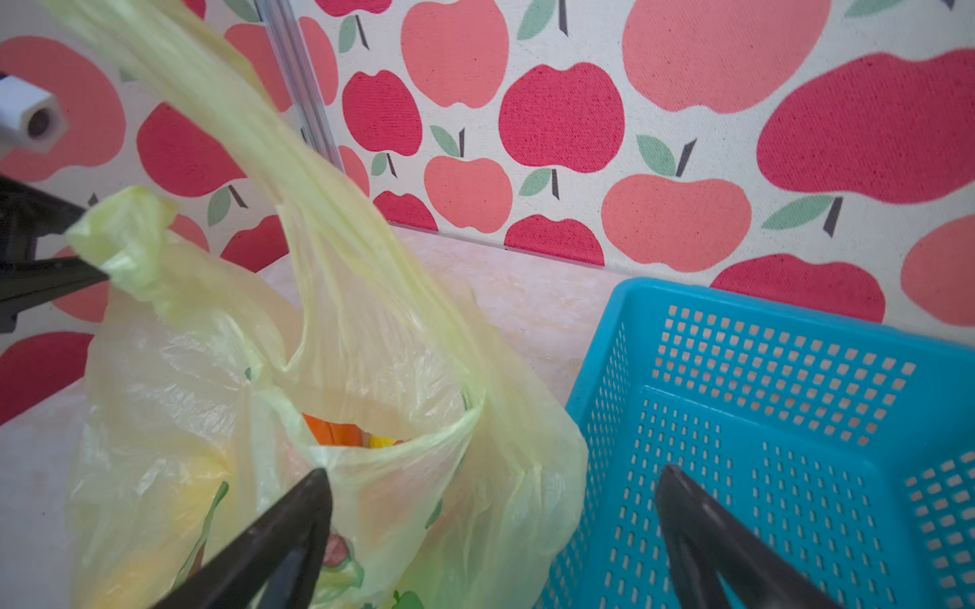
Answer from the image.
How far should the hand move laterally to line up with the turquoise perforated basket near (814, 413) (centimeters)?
It's 27.5 cm to the right.

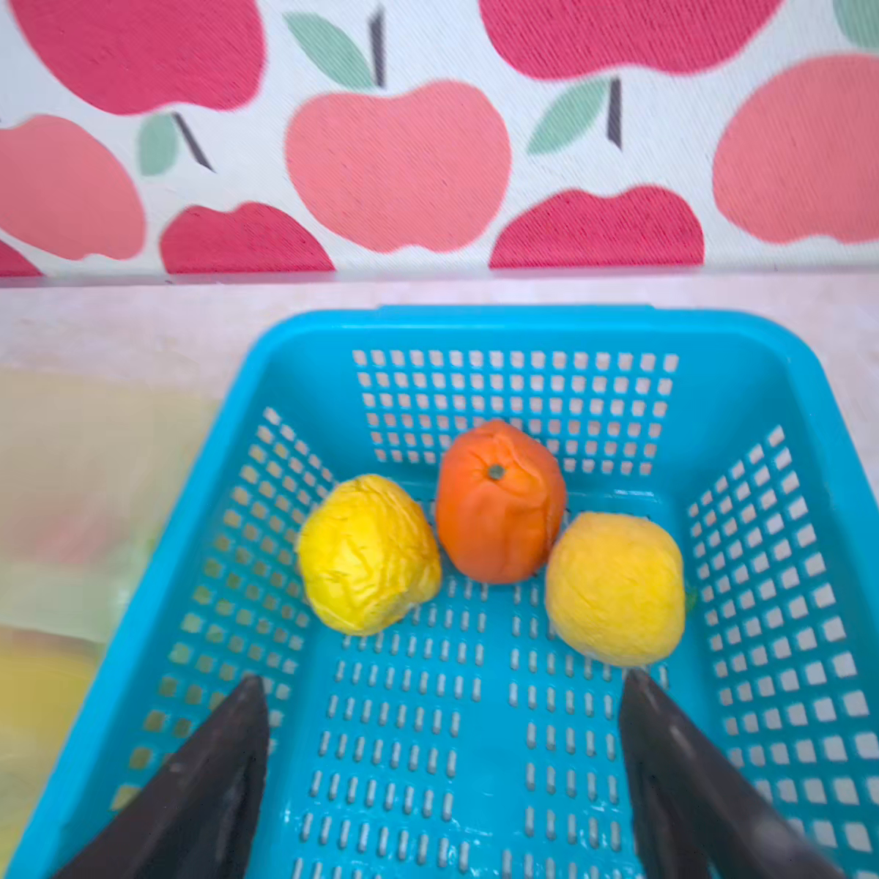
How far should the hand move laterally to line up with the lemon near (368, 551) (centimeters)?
It's 3.2 cm to the left.

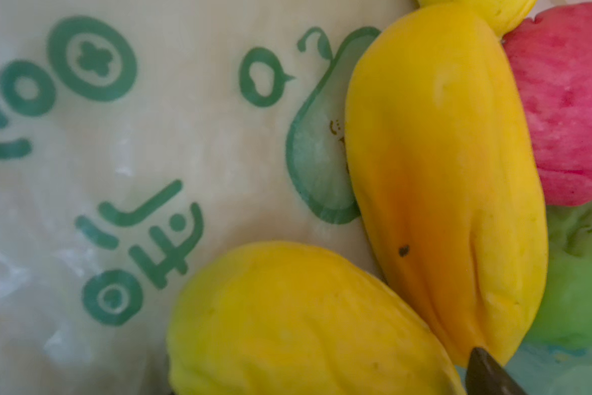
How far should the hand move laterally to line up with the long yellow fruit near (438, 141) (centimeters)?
It's 2.6 cm to the right.

